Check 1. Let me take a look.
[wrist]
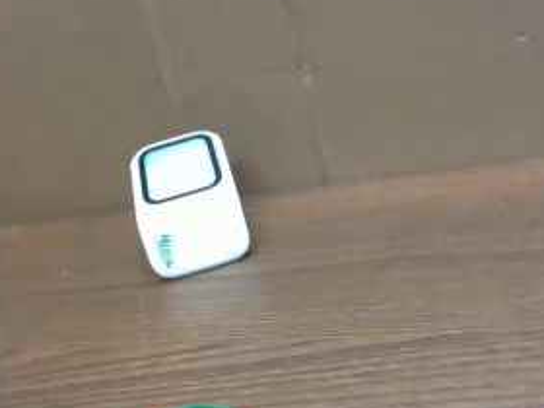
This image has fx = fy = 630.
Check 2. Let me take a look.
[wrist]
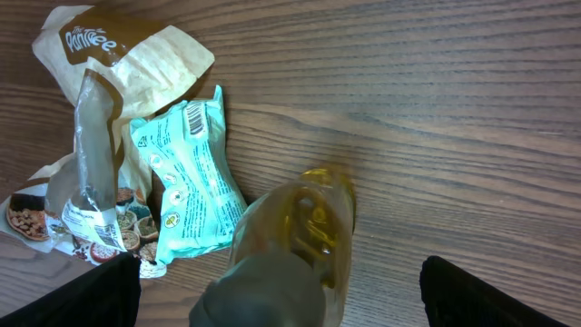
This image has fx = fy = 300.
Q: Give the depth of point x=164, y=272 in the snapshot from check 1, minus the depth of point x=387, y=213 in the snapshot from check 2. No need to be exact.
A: 331 millimetres
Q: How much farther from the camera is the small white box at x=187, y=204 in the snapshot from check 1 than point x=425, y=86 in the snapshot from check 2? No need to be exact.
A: 329 millimetres
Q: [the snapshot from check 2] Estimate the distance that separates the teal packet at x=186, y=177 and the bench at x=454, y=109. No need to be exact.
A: 199 millimetres
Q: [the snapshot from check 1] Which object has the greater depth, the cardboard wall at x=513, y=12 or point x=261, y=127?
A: point x=261, y=127
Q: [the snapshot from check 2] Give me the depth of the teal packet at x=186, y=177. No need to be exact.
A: 225 millimetres
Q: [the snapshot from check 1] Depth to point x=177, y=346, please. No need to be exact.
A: 455 millimetres
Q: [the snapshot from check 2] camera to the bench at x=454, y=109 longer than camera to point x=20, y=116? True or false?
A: false
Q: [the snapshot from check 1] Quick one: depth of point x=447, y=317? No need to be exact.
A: 410 millimetres
